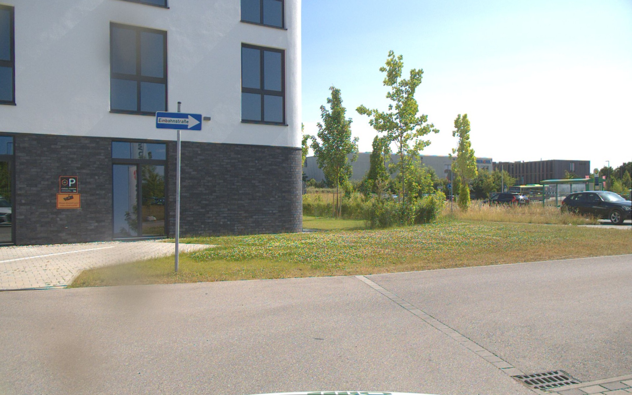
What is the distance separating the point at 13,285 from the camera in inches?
331

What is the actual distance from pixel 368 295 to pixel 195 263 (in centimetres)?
455

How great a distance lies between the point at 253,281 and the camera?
29.0 ft

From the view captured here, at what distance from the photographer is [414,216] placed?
2064 centimetres

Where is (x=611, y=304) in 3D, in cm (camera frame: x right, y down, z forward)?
(384, 139, 701)

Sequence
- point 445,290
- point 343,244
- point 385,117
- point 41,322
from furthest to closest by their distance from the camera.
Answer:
point 385,117 → point 343,244 → point 445,290 → point 41,322

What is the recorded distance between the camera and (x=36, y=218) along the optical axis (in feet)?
47.3

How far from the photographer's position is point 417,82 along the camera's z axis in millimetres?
21887

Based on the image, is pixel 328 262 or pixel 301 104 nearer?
pixel 328 262

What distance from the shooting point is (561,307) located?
6926 millimetres

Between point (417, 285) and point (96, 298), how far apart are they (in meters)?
4.81

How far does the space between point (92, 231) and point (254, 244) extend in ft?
16.1

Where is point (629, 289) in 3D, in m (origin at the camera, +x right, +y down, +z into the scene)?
(4.55, 1.34, 7.85)

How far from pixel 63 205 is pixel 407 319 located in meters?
11.8

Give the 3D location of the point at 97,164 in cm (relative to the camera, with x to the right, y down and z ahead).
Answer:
(-642, -81, 1523)

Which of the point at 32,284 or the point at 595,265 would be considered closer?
the point at 32,284

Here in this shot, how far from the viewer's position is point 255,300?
7.42 meters

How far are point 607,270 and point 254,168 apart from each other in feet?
37.1

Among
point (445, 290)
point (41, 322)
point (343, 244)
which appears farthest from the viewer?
point (343, 244)

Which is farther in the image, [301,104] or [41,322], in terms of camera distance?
[301,104]

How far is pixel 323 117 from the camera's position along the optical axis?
1112 inches

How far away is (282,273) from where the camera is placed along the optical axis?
9612mm

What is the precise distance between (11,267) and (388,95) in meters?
15.5
